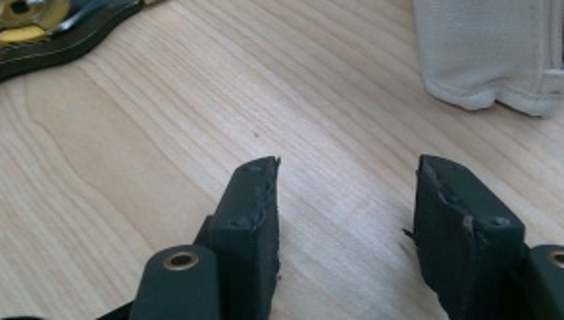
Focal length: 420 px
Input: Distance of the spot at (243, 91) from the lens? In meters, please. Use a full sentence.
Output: The spot at (243, 91) sits 0.139 meters from the camera.
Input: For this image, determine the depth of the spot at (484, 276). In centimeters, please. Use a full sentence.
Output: The camera sees the spot at (484, 276) at a depth of 6.6 centimeters.
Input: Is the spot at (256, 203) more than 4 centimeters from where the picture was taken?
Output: Yes
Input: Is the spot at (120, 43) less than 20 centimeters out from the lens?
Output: Yes
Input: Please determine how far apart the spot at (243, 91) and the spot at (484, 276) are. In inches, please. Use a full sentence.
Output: The Euclidean distance from the spot at (243, 91) to the spot at (484, 276) measures 3.8 inches.
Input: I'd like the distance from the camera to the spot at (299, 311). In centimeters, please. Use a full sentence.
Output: The camera is separated from the spot at (299, 311) by 10.0 centimeters.
